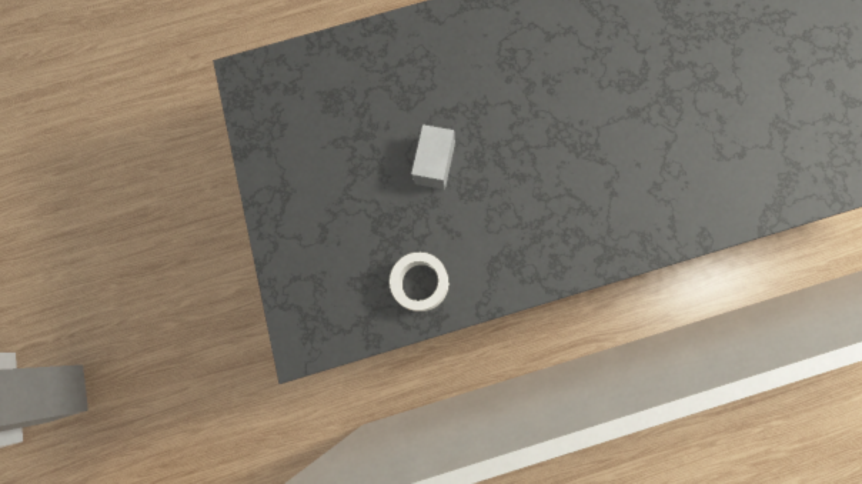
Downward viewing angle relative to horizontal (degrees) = 78 deg
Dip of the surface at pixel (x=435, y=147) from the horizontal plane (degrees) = 0 deg
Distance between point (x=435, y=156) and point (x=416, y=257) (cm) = 20.3cm
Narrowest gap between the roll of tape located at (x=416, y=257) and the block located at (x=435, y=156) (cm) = 14.5cm
